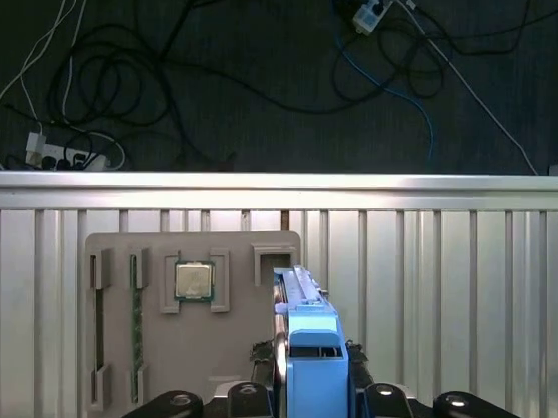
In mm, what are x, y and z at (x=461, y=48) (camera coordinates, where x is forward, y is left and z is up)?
(1257, -586, 515)

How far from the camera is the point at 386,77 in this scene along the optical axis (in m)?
1.24

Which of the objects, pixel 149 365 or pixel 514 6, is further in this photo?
pixel 514 6

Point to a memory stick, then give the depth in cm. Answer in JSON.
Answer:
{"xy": [134, 318], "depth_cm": 36.1}

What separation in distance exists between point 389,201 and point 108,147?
1.02 m

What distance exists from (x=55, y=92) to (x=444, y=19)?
48.35 inches

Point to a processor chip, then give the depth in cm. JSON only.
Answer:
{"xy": [194, 282], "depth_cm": 36.9}

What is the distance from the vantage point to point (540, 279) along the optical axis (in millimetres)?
414

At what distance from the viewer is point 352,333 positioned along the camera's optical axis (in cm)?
39.8

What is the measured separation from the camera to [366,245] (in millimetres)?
403

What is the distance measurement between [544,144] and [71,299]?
1.43 meters

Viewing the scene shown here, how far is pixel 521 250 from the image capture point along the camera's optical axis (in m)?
0.41

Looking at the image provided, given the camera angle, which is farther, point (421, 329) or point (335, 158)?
point (335, 158)

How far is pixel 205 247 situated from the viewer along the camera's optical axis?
37.8 cm

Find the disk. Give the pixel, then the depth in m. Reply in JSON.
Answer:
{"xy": [305, 318], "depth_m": 0.141}

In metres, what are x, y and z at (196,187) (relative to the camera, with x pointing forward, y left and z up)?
(0.388, 0.081, 0.021)

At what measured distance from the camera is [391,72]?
4.075 ft

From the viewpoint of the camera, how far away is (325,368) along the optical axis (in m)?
0.13

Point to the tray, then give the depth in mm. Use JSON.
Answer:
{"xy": [202, 356], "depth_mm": 379}

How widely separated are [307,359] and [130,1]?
133.9cm

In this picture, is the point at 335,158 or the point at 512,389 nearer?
the point at 512,389
